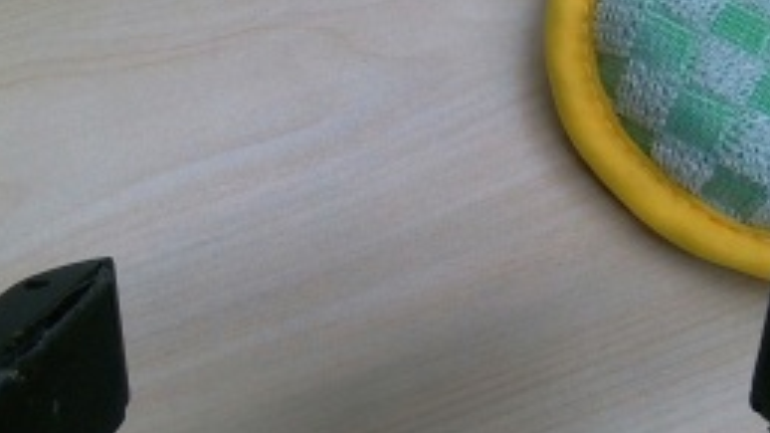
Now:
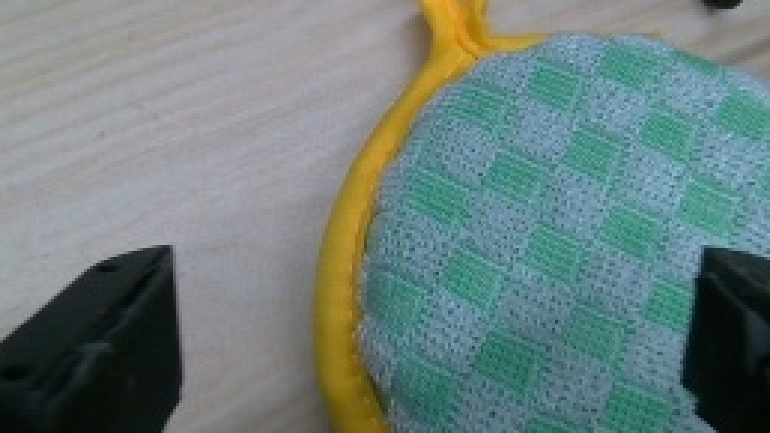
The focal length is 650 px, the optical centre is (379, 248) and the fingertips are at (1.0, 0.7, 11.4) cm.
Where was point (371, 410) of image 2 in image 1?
[597, 94]
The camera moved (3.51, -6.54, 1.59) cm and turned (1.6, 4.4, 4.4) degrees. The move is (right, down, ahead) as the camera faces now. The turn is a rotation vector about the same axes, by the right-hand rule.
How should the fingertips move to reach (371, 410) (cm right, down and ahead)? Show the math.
In image 1: (597, 94)
Lens distortion: small
With the camera's turn undone = (597, 94) rotated by (-1.6, -4.4, -4.4) degrees = (530, 102)
Disparity in y = 102 - 410 = -308 px
Pixels from centre = 102 - 248 = -146 px
Depth = (focal length × move down - pixels from centre × move ahead) / disparity = (650 × (-6.54) - (-146) × 1.59) / (-308) = (-4251 - (-232.14)) / (-308) = -4018.86 / (-308) = 13.0 cm
Right of the camera = (x - centre x) × depth / focal length = (371 - 379) × 13.0 / 650 = -0.2 cm
Down from the camera = (y - centre y) × depth / focal length = (410 - 248) × 13.0 / 650 = 3.2 cm
Offset = (right, down, depth) - fingertips = (-0.2, 3.2, 13.0) - (1.0, 0.7, 11.4) = (-1.2, 2.5, 1.6) cm
Between the fingers? no
